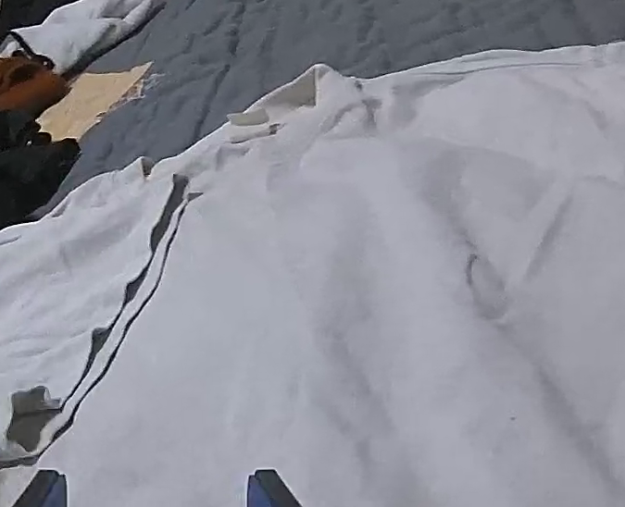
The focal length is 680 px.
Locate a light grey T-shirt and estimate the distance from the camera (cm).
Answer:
(399, 291), 27.7 cm

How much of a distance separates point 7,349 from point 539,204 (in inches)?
12.19

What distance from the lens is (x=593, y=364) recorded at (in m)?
0.22

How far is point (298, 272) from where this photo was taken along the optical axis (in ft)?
1.05

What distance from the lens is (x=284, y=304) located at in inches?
12.16

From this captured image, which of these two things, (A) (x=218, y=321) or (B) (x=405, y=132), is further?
(B) (x=405, y=132)

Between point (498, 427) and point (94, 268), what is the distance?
0.28 metres

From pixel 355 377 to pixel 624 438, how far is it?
10.3 centimetres

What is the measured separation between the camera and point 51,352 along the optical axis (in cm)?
36.9

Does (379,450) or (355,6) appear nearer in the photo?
(379,450)

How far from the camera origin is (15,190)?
1.917ft

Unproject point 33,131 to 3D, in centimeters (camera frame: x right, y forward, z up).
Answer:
(-30.4, 71.4, 14.1)

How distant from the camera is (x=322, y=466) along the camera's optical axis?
22.8 cm

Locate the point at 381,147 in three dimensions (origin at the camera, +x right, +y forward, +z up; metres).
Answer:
(0.038, 0.360, 0.056)

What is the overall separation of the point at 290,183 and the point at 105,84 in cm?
55.1

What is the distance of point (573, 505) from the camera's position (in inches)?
6.85

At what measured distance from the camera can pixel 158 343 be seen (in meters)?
0.34

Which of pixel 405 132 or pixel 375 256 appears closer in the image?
pixel 375 256
